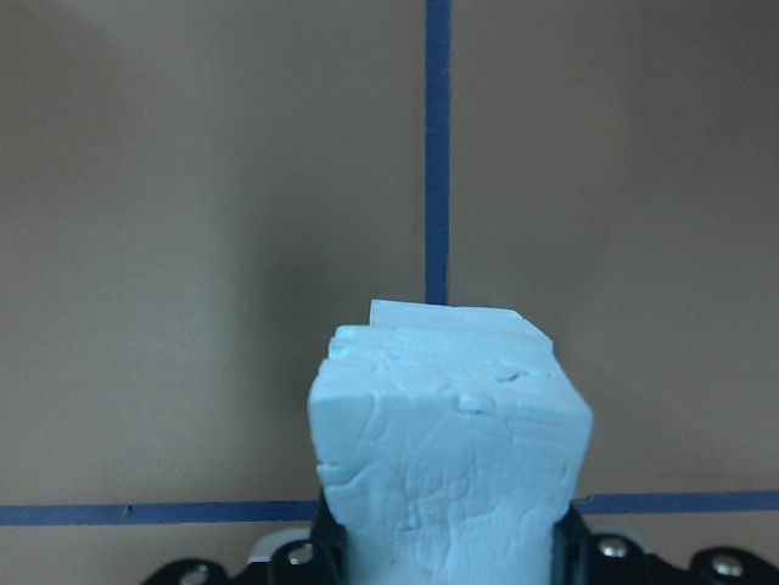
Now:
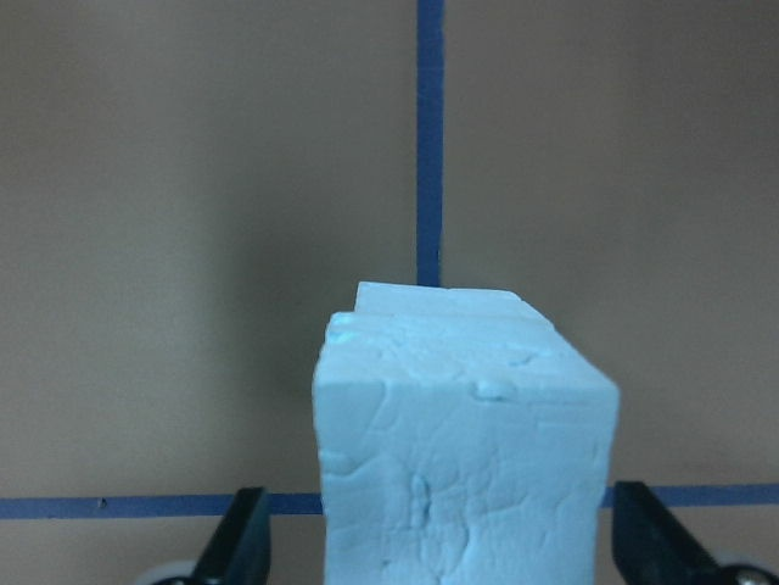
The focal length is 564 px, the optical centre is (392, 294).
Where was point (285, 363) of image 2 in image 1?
[302, 377]
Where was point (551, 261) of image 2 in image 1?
[551, 281]
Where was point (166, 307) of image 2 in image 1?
[191, 325]
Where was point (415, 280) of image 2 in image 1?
[424, 299]
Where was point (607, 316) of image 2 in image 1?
[604, 332]
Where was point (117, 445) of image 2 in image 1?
[144, 455]
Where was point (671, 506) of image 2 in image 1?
[666, 513]
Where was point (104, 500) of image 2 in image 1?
[130, 507]
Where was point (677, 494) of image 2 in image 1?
[673, 501]
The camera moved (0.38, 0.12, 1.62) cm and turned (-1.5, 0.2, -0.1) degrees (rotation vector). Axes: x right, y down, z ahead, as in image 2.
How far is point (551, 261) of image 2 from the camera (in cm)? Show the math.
Same point in image 1: (551, 281)
Lens distortion: small
Without the rotation = (551, 281) rotated by (1.5, -0.2, 0.1) degrees = (549, 267)
Shift in y = 267 - 261 = 6 px, too small to triangulate
Depth by eye ~ 22.3 cm
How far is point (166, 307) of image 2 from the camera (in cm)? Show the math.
Same point in image 1: (191, 325)
Lens distortion: small
Without the rotation = (191, 325) rotated by (1.5, -0.2, 0.1) degrees = (189, 310)
Shift in x = 189 - 166 = 23 px
Pixels from centre = 189 - 392 = -203 px
Depth = (focal length * move right - pixels from centre * move ahead) / shift = (564 * 0.38 - (-203) * 1.62) / 23 = (214.32 - (-328.86)) / 23 = 543.18 / 23 = 23.6 cm
